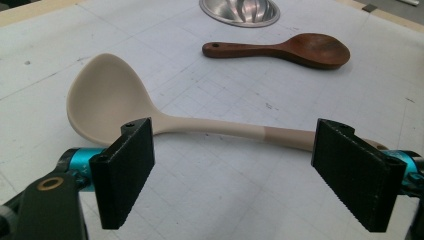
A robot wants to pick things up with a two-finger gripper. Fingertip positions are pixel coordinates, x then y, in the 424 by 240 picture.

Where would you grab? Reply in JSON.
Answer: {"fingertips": [[285, 37], [293, 68]]}

